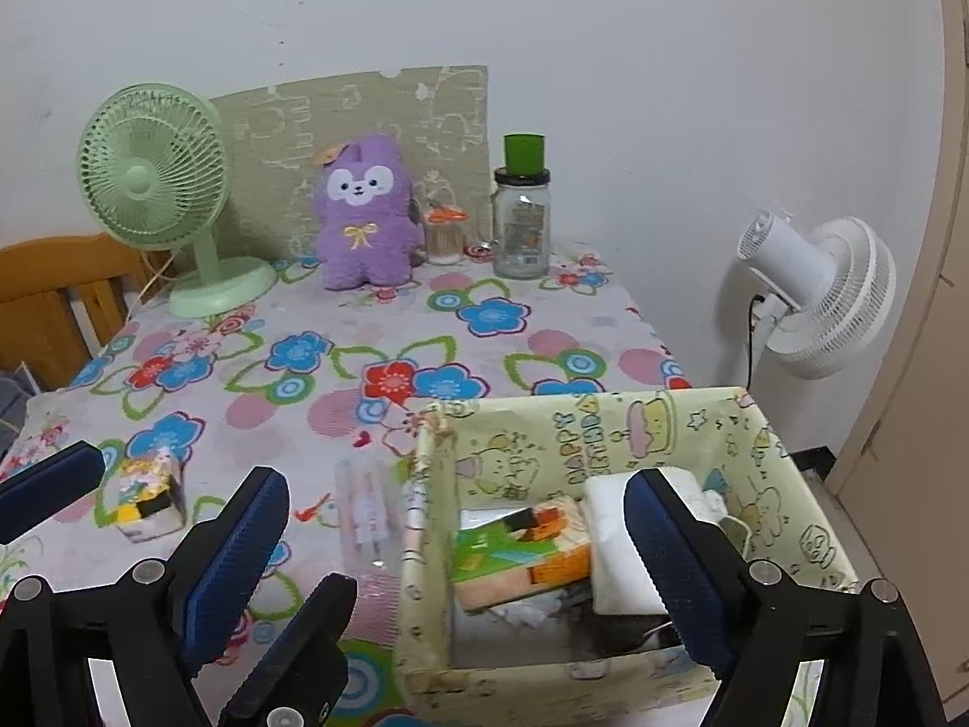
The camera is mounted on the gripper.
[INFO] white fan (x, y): (819, 296)
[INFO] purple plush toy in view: yes
